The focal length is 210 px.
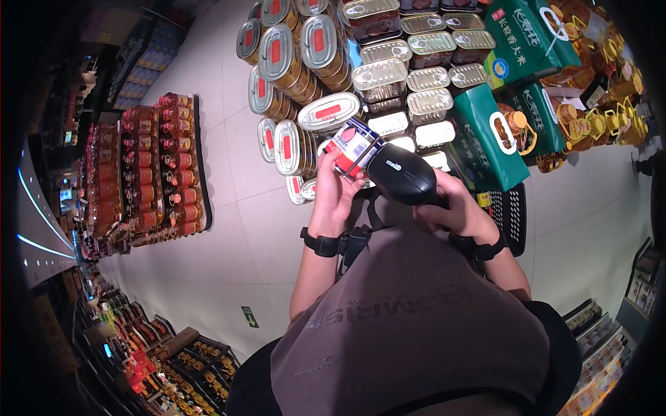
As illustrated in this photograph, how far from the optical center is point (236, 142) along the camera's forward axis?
1.690 metres

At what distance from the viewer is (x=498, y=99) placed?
49.5cm

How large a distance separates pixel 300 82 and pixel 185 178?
1796 millimetres

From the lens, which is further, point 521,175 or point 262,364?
point 521,175

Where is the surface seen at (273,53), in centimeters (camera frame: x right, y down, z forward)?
(-13.0, -28.5, 30.9)

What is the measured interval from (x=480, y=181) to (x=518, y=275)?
0.302 m

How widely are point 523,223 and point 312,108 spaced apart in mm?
1074

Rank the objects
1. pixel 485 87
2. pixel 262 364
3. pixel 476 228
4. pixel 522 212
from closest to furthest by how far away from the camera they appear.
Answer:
pixel 262 364 < pixel 476 228 < pixel 485 87 < pixel 522 212

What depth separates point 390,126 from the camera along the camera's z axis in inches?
19.26

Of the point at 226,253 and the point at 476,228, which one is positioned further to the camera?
the point at 226,253

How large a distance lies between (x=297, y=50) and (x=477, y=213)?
0.417 m

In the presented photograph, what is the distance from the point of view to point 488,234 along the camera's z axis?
269 millimetres

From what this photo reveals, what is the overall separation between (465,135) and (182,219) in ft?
6.788

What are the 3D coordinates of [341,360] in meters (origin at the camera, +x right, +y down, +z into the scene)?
(-0.002, 0.147, 0.162)

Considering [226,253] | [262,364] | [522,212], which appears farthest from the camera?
[226,253]

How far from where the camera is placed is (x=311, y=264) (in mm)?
355

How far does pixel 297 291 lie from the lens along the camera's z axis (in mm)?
359

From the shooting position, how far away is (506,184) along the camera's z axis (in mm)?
373

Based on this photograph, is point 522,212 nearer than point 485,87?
No

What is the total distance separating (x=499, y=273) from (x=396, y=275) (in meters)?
0.194

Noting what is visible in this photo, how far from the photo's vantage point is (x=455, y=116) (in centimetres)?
43.9

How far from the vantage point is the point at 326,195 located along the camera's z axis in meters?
0.334

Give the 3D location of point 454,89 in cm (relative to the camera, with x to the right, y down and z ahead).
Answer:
(24.0, -25.0, 36.6)
